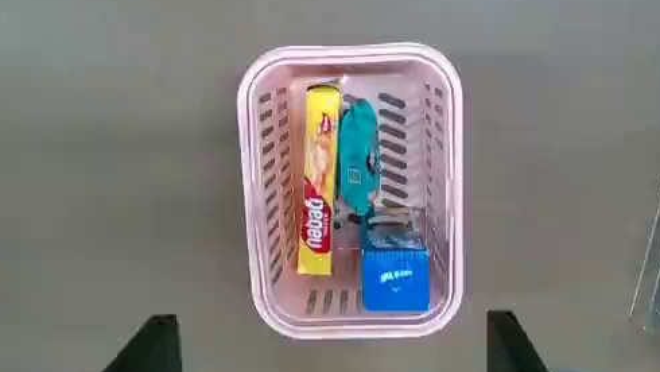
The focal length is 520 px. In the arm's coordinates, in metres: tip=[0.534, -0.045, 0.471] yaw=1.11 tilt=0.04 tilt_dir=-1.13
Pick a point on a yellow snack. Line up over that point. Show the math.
Yellow snack: pixel (321, 97)
Spot straight below the gripper: (370, 125)
Offset right in the picture: about -0.048 m
Offset up in the picture: about 0.035 m
Picture right, in the arm's axes = (cos(yaw), sin(yaw)) = (cos(1.11), sin(1.11)) = (0.445, 0.896)
Picture up, in the arm's axes = (-sin(yaw), cos(yaw)) = (-0.896, 0.445)
Move = offset right * picture right + offset up * picture up = -0.048 * (0.445, 0.896) + 0.035 * (-0.896, 0.445) = (-0.053, -0.027) m
Target = tip + move = (0.534, -0.045) + (-0.053, -0.027) = (0.481, -0.072) m
Length of the move = sqrt((-0.053)^2 + (-0.027)^2) = 0.059 m
Lined up before the move (within 0.02 m)? 0.059 >= 0.02, so no
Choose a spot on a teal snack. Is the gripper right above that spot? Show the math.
Teal snack: pixel (357, 134)
Spot straight below the gripper: (370, 125)
Offset right in the picture: about -0.014 m
Offset up in the picture: about -0.008 m
Picture right, in the arm's axes = (cos(yaw), sin(yaw)) = (cos(1.11), sin(1.11)) = (0.445, 0.896)
Picture up, in the arm's axes = (-sin(yaw), cos(yaw)) = (-0.896, 0.445)
Move = offset right * picture right + offset up * picture up = -0.014 * (0.445, 0.896) + (-0.008) * (-0.896, 0.445) = (0.001, -0.016) m
Target = tip + move = (0.534, -0.045) + (0.001, -0.016) = (0.535, -0.061) m
Length of the move = sqrt(0.001^2 + (-0.016)^2) = 0.016 m
Lined up (within 0.02 m)? 0.016 < 0.02, so yes
